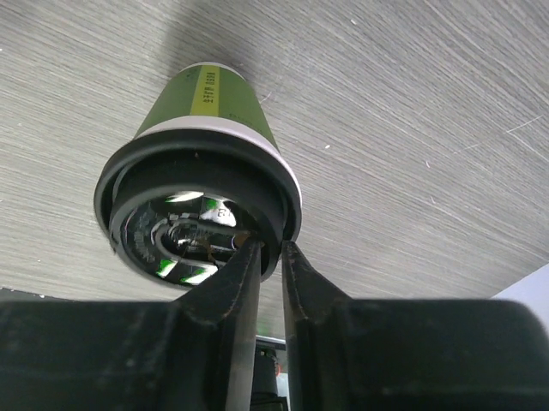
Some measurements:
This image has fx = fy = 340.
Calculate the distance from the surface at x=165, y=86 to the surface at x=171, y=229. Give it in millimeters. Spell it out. one hundred seven millimetres
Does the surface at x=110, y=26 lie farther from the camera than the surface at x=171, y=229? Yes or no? yes
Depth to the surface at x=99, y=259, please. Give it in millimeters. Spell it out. three hundred twenty-six millimetres
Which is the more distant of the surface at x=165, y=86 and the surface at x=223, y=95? the surface at x=165, y=86
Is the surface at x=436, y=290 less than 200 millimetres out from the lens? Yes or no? no
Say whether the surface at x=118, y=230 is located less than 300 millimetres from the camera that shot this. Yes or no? yes
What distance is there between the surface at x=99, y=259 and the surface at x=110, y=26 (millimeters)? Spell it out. two hundred nineteen millimetres
